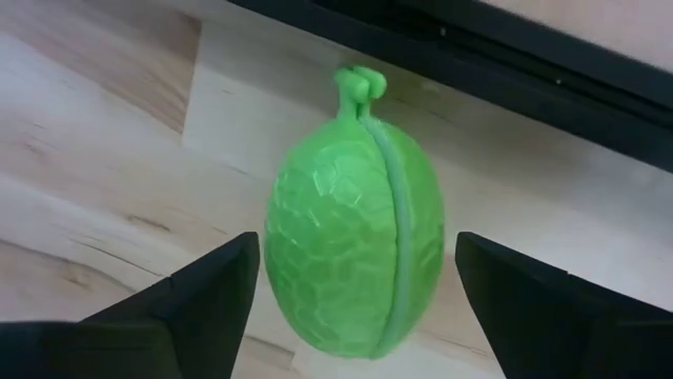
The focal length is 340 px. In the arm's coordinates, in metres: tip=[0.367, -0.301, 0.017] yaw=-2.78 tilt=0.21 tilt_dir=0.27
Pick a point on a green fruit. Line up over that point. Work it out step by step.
Green fruit: at (357, 253)
Where the gripper would land: (368, 246)
Offset right in the image ≈ -0.001 m
Offset up in the image ≈ 0.010 m, ignoring height (the point only appears below the landing spot because of the viewpoint)
Image right, in the arm's axes = (cos(yaw), sin(yaw)) = (cos(-2.78), sin(-2.78)) = (-0.935, -0.354)
Image up, in the arm's axes = (-sin(yaw), cos(yaw)) = (0.354, -0.935)
Move = offset right * image right + offset up * image up = -0.001 * (-0.935, -0.354) + 0.010 * (0.354, -0.935) = (0.004, -0.009) m
Target = tip + move = (0.367, -0.301) + (0.004, -0.009) = (0.371, -0.310) m
Length of the move = sqrt(0.004^2 + (-0.009)^2) = 0.010 m
Lined up to begin with (within 0.02 m)? 0.010 < 0.02, so yes
